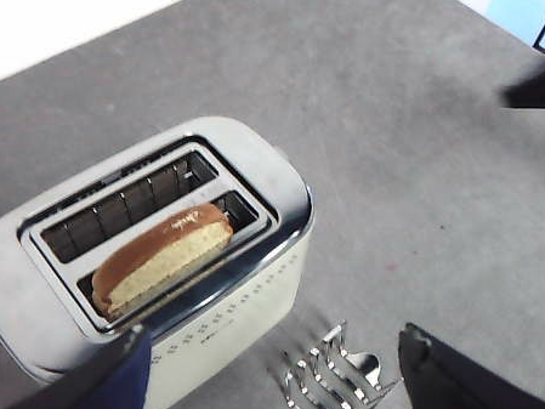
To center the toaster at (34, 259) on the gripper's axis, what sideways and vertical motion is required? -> 17.5 centimetres left; 8.6 centimetres down
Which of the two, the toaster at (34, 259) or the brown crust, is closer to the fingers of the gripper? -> The brown crust
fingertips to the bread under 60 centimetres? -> Yep
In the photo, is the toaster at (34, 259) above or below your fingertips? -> Above
